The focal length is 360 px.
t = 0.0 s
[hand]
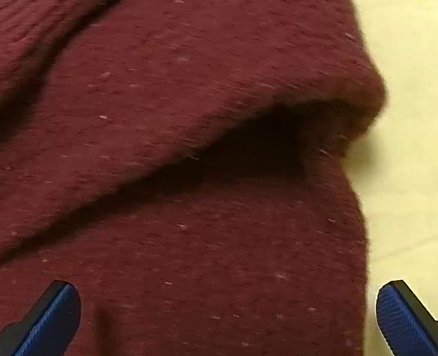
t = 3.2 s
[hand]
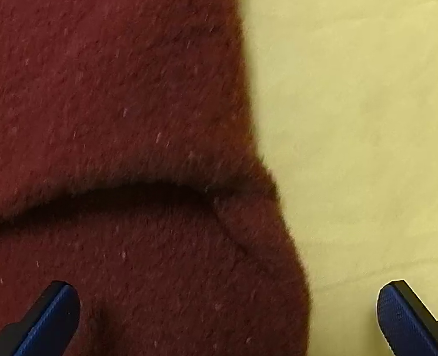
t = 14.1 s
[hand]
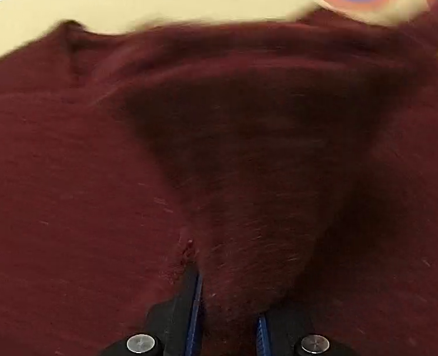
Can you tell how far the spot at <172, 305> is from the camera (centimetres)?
approx. 9.7 centimetres

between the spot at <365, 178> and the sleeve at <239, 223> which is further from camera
the spot at <365, 178>

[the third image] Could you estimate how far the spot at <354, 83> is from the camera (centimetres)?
approx. 12.4 centimetres

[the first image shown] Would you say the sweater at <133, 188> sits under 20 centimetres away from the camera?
yep

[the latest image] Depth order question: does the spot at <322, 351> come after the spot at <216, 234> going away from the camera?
nope

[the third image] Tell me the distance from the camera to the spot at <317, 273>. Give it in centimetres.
approx. 14.5 centimetres

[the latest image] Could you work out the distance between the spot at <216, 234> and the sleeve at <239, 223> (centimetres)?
approx. 0.9 centimetres

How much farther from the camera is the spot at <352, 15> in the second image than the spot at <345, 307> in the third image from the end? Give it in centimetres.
3.0 centimetres

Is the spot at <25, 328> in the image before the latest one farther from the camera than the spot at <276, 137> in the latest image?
nope

